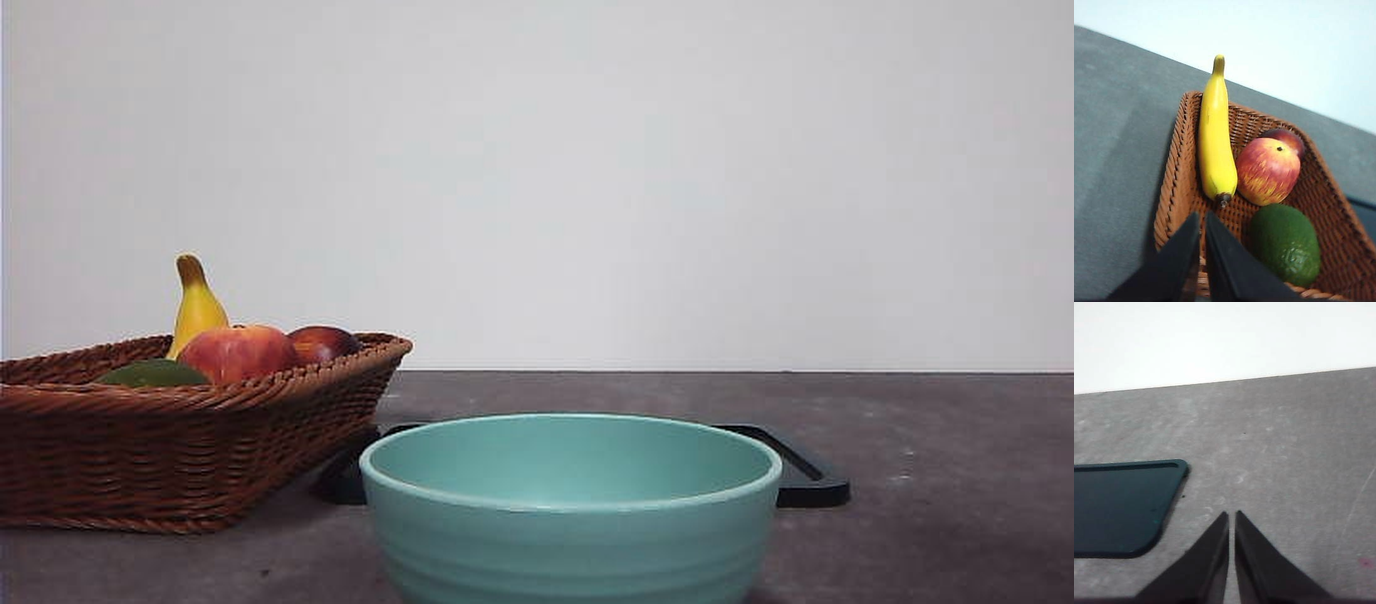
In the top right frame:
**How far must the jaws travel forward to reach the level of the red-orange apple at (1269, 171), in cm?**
16.6 cm

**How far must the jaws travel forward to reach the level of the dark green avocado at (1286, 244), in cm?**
8.1 cm

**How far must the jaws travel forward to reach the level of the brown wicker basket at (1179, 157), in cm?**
13.4 cm

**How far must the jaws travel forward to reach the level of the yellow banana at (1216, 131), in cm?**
21.9 cm

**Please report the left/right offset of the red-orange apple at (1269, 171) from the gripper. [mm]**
right 68 mm

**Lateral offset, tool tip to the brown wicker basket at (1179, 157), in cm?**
left 2.1 cm

